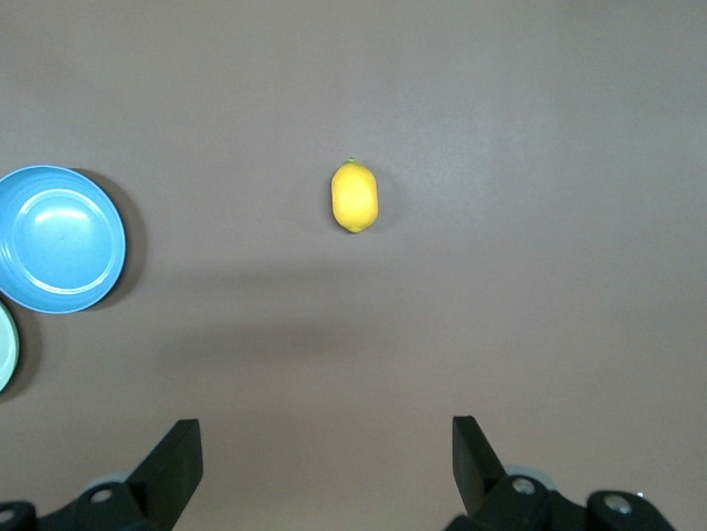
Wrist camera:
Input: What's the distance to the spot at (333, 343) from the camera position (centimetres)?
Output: 61
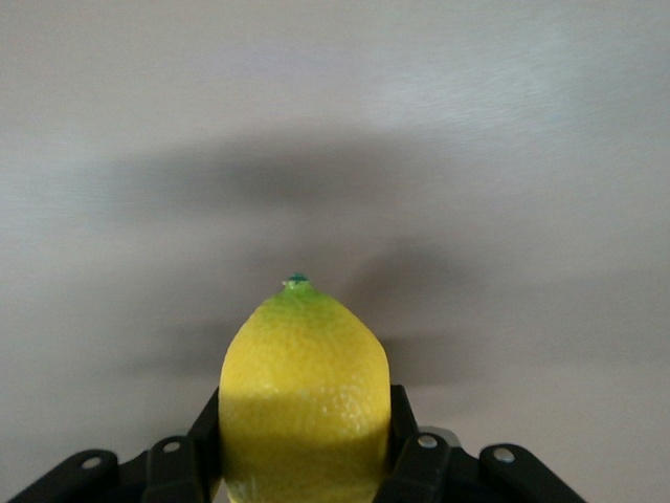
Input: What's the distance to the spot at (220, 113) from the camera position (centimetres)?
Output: 17
